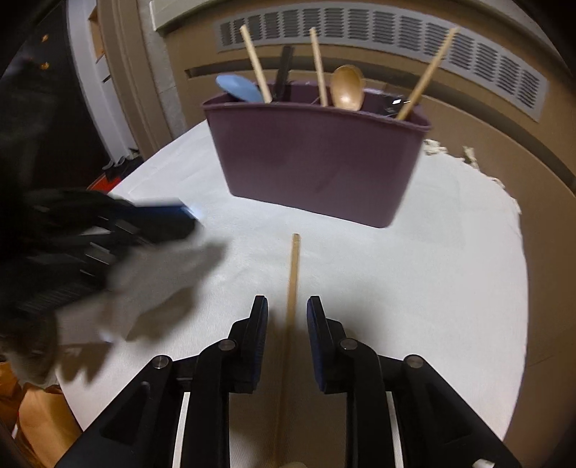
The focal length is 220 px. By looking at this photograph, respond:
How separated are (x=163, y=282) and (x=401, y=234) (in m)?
0.221

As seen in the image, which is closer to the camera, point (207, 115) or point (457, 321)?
point (457, 321)

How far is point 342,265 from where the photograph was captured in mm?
174

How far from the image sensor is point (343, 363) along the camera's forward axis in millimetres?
72

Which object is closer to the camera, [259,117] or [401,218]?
[259,117]

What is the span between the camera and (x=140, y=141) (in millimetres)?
511

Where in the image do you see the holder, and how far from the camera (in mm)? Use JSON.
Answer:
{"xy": [316, 158], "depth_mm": 160}

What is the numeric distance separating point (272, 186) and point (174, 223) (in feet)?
0.350

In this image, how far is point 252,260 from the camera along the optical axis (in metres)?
0.182

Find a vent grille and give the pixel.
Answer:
(396, 40)

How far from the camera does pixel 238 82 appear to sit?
0.173 m

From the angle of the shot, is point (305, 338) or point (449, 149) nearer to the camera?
point (305, 338)

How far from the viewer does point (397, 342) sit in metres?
0.133

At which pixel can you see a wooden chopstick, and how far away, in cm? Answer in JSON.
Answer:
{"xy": [292, 273], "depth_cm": 17.3}

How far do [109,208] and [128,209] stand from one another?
1.8 cm

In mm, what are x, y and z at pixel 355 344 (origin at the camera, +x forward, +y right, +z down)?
(77, 27, 39)

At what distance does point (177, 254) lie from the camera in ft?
0.624

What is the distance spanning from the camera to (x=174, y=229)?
4.62 inches

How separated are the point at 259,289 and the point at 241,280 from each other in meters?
0.016

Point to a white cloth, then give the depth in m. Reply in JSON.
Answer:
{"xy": [450, 288], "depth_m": 0.151}

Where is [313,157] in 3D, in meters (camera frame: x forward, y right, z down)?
(0.160, 0.020, -0.066)
